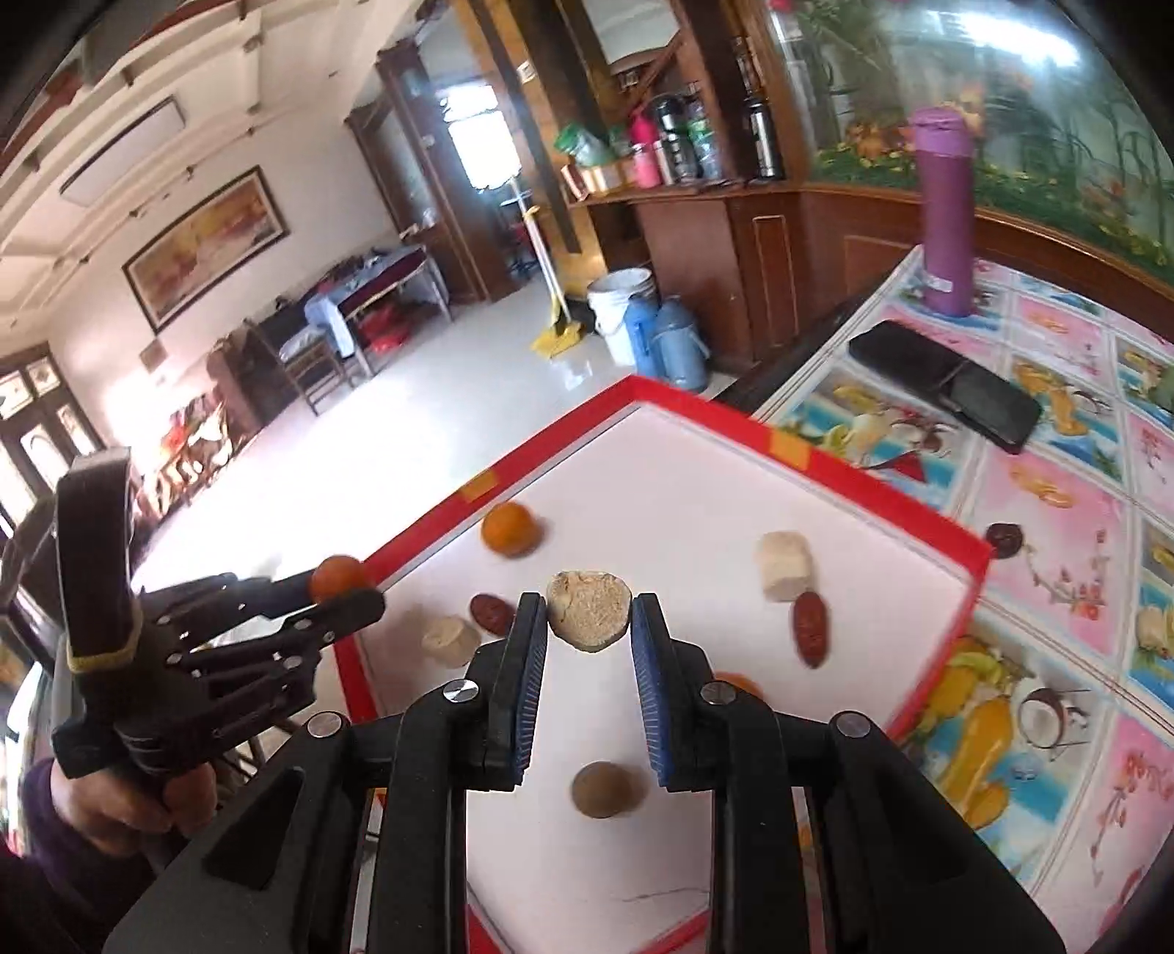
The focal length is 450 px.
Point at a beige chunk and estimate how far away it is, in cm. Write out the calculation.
Pixel: (588, 607)
Opposite edges: (586, 651), (590, 572)
Size in pixels = √((590 − 586)² + (651 − 572)²) = 79 px
Actual size ≈ 2.2 cm
Depth = focal length × actual size / size in pixels = 450 × 2.2 / 79 = 12.5 cm
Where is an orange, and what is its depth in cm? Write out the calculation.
Pixel: (511, 531)
Opposite edges: (493, 508), (525, 553)
Size in pixels = √((525 − 493)² + (553 − 508)²) = 55 px
Actual size ≈ 3.1 cm
Depth = focal length × actual size / size in pixels = 450 × 3.1 / 55 = 25.4 cm
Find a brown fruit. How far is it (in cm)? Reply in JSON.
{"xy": [808, 617], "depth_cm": 16.4}
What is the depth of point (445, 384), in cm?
253.7
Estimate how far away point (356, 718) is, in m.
0.18
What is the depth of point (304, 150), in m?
3.08
